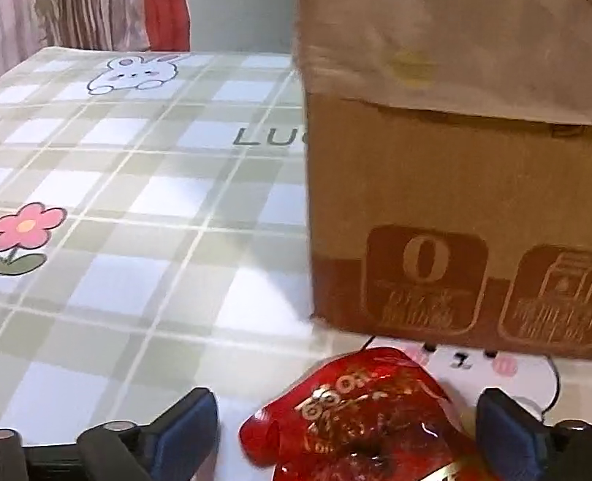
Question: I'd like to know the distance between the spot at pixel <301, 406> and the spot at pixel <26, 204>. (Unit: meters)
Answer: 0.192 m

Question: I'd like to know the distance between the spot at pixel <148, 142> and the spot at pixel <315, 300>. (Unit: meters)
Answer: 0.170 m

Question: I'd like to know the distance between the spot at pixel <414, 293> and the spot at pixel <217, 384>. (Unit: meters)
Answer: 0.069 m

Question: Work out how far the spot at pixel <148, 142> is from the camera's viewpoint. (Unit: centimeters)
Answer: 29.9 cm

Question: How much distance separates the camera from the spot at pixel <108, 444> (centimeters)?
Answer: 9.0 cm

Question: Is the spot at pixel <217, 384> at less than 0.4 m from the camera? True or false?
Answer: True

